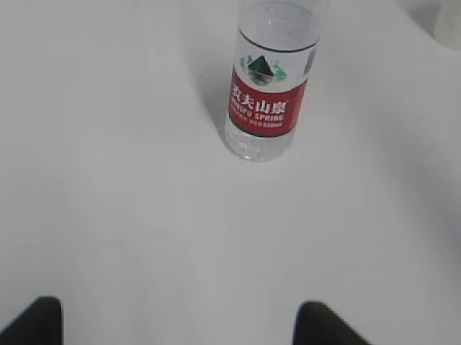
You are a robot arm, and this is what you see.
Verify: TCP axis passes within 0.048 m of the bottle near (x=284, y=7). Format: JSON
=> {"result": false}
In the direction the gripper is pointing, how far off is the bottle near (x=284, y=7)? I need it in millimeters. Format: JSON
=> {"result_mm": 256}
